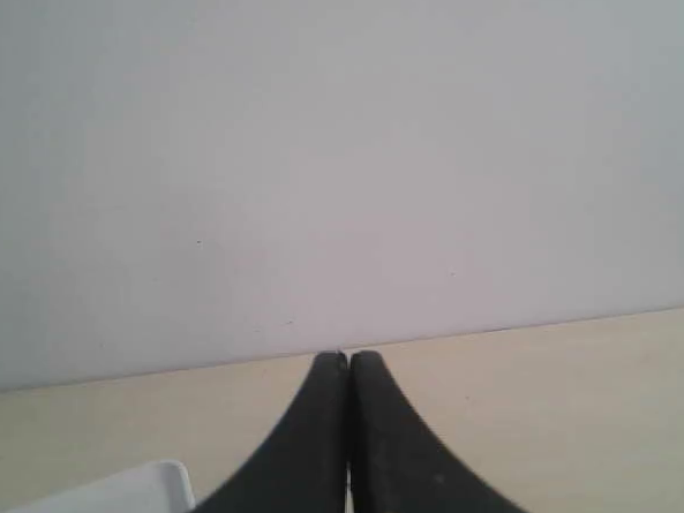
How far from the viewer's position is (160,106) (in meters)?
0.634

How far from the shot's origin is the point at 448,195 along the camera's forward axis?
0.677 meters

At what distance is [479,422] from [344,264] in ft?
0.831

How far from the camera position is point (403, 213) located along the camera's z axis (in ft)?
2.242

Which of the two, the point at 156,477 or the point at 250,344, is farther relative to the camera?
the point at 250,344

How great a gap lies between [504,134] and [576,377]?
0.278m

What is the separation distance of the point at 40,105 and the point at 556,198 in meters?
0.601

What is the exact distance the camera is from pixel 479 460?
1.601 ft

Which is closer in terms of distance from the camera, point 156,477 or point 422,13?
point 156,477

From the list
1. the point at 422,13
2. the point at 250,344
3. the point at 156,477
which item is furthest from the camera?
the point at 250,344

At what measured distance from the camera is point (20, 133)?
2.103ft

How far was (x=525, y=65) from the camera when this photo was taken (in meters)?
0.629

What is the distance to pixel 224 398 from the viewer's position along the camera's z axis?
63.4cm

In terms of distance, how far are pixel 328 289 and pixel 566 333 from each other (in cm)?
29.2

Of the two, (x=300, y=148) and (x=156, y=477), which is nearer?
(x=156, y=477)

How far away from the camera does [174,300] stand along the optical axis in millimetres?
713

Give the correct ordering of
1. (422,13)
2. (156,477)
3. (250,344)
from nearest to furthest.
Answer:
(156,477) < (422,13) < (250,344)

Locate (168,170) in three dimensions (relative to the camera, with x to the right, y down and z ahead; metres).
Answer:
(-0.201, -0.101, 0.660)

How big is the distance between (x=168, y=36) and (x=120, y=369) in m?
0.414

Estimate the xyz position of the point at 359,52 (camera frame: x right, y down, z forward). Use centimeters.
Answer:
(1.9, -22.5, 61.9)

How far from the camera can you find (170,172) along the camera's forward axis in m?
0.661

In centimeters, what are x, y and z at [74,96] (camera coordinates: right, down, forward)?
(-29.6, -17.7, 62.8)

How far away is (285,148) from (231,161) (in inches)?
2.58
